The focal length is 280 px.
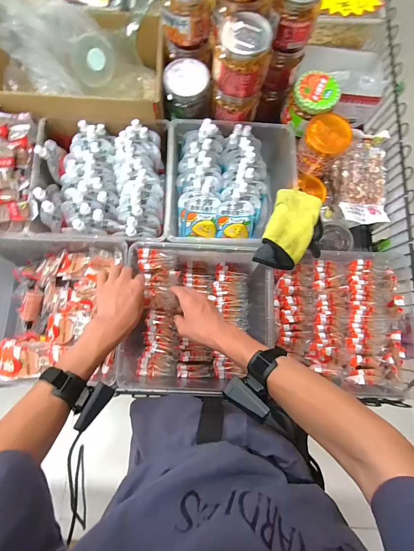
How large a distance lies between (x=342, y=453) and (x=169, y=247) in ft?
1.497

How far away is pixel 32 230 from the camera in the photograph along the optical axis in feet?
1.982

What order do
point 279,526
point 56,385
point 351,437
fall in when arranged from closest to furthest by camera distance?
point 279,526, point 351,437, point 56,385

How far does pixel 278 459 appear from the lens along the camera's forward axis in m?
0.372

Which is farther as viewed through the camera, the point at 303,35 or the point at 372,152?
the point at 372,152

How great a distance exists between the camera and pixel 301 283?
0.624 m

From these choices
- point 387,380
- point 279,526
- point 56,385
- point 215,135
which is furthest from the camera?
point 215,135

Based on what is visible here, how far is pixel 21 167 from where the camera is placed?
60.2 cm

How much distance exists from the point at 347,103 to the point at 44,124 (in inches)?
29.72

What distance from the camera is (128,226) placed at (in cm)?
58.9

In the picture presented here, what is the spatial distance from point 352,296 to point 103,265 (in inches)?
21.72

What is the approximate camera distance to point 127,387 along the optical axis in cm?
55.4

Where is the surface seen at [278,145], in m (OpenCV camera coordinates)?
(0.186, -0.338, 0.734)

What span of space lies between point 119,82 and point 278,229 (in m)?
0.563

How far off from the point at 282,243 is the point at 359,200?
0.271 meters

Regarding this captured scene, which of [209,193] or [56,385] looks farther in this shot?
[209,193]

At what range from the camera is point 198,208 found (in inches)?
26.74

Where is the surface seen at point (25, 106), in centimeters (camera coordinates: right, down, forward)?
(-40.3, -37.6, 62.9)

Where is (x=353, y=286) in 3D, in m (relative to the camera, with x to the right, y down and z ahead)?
(0.319, 0.023, 0.617)

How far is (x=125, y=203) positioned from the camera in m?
0.647

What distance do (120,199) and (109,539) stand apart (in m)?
0.597

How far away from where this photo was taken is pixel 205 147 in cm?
65.0

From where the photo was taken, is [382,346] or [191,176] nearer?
[382,346]
